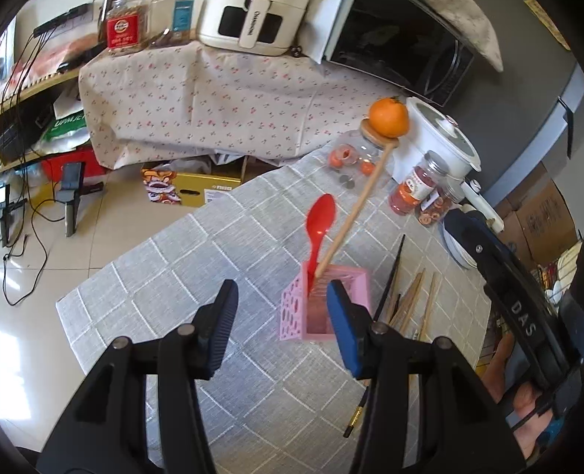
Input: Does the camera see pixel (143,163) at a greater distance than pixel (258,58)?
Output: Yes.
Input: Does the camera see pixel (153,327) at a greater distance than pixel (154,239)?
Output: No.
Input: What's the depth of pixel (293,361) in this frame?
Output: 26.0 centimetres.
